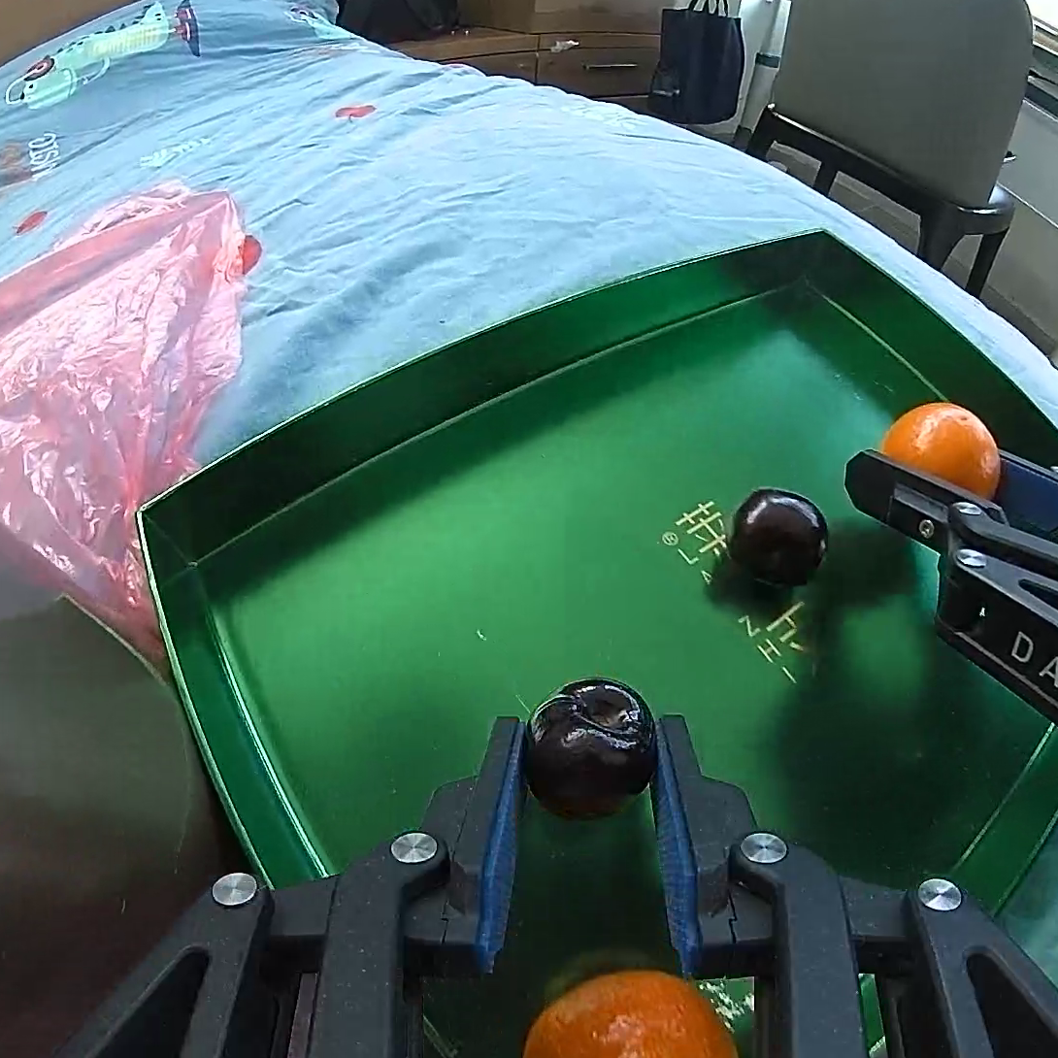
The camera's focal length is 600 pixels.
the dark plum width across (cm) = 2.4
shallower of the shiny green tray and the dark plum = dark plum
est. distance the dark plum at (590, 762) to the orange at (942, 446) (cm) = 13.5
